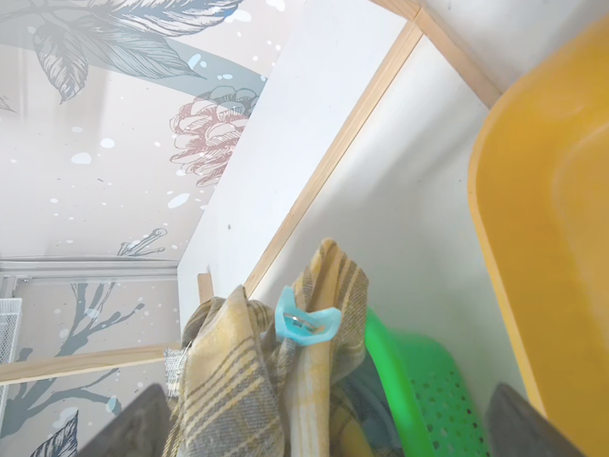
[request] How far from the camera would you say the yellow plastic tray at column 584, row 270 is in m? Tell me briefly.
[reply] That's 0.188 m.
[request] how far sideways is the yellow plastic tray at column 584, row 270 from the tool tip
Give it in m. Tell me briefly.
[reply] Best guess: 0.136 m to the right.
